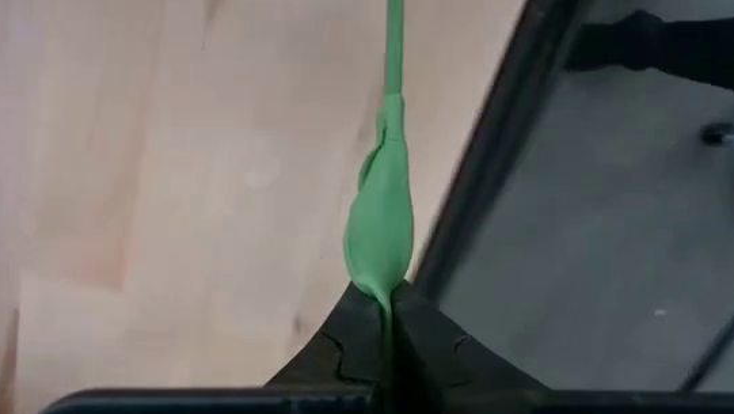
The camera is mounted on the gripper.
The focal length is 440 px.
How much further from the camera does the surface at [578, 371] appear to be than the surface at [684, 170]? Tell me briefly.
Along the optical axis, the surface at [578, 371] is offset behind the surface at [684, 170] by 228mm.

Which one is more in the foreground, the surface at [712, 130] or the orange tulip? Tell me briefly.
No orange tulip in view, so I can't say.

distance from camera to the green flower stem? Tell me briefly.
The depth of the green flower stem is 102mm.

